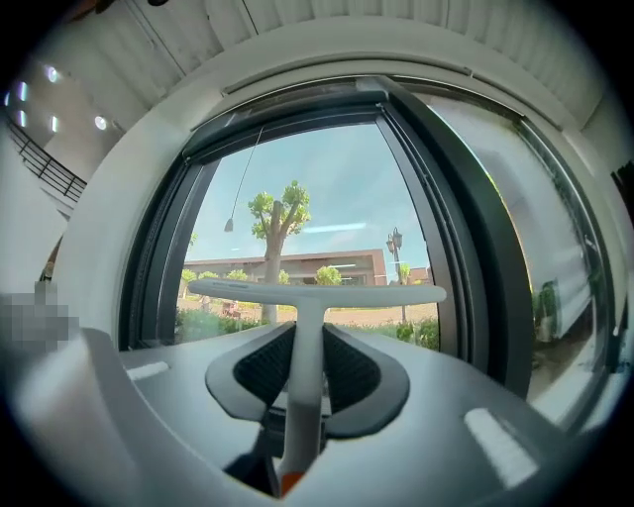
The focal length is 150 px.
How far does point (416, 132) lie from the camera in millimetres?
258

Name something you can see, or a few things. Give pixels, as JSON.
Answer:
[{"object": "blade", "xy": [317, 292]}]

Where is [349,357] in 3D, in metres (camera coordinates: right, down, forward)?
(0.020, 0.059, 0.071)

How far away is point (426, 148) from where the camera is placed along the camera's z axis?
0.24m

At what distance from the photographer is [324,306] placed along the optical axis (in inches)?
4.28

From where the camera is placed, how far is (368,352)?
63 millimetres

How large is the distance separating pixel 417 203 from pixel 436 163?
9.2 centimetres

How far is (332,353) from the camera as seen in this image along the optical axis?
86 millimetres

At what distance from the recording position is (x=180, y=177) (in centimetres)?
47.8

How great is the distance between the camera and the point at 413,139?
257 mm

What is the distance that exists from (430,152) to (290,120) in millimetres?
422

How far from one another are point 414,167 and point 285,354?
1.287ft

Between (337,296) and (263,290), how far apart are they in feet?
0.20

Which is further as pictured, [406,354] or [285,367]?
[285,367]

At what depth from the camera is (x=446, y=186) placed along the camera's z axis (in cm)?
20.5

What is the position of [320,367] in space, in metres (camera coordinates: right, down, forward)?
(0.005, 0.079, 0.086)
